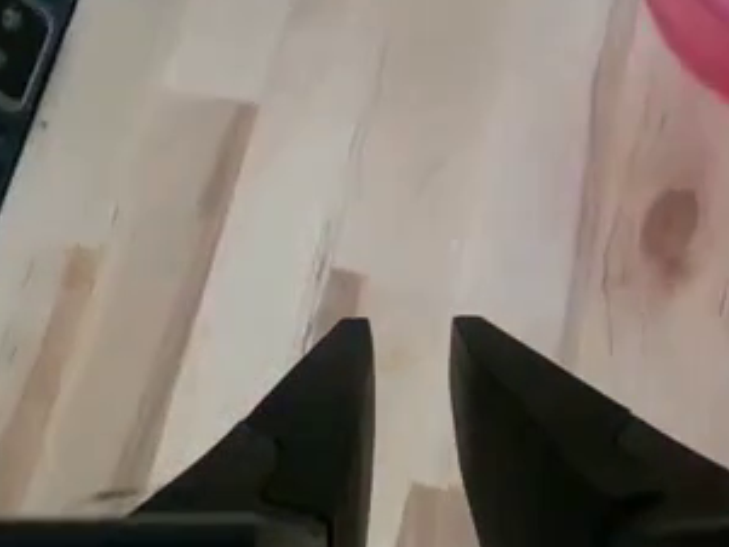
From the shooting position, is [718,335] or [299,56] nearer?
[718,335]

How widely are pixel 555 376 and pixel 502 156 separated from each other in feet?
0.67

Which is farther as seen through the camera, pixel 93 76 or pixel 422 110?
pixel 93 76

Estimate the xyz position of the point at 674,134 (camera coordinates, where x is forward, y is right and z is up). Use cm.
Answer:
(27.5, 10.8, 4.9)

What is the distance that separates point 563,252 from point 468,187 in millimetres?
40

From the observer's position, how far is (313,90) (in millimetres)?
302

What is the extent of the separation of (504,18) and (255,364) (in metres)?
0.16

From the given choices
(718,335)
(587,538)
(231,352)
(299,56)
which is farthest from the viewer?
(299,56)

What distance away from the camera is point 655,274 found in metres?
0.27

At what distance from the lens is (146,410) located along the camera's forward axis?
28.5 centimetres

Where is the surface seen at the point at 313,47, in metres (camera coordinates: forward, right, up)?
(0.306, -0.020, 0.089)

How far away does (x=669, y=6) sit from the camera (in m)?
0.17

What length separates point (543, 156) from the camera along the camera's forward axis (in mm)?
281

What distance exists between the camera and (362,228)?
28.6 cm

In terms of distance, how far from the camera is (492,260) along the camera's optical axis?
276 mm

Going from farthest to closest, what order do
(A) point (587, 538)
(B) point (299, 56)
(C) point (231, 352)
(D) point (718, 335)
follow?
(B) point (299, 56)
(C) point (231, 352)
(D) point (718, 335)
(A) point (587, 538)

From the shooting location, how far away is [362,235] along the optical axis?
28.6 cm

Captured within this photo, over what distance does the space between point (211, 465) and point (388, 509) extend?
8.15 inches

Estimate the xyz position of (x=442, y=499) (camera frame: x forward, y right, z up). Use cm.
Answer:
(26.2, 2.5, -7.3)

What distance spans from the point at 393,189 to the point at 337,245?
1.13 inches

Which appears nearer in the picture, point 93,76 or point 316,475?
point 316,475

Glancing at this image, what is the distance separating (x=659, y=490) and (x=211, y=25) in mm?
292

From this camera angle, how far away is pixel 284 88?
304mm
